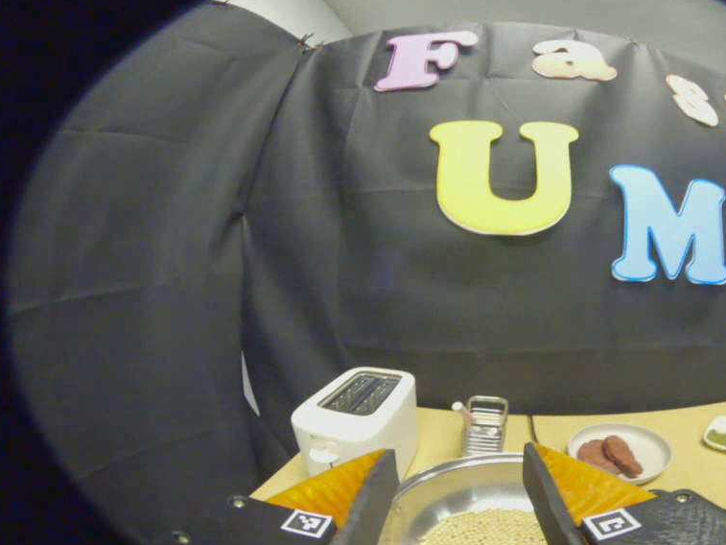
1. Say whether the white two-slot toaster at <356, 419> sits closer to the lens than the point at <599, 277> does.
yes
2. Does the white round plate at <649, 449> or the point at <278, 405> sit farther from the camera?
The point at <278, 405> is farther.
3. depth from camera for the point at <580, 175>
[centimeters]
Roughly 54.9cm from the viewpoint.
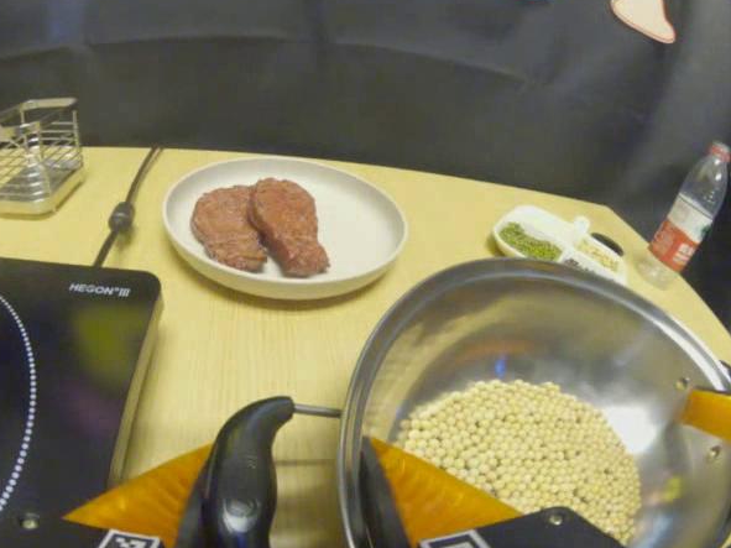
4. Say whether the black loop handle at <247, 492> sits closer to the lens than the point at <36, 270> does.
yes
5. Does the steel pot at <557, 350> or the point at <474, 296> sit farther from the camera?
The steel pot at <557, 350> is farther.
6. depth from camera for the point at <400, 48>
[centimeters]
Roughly 46.2cm from the viewpoint.
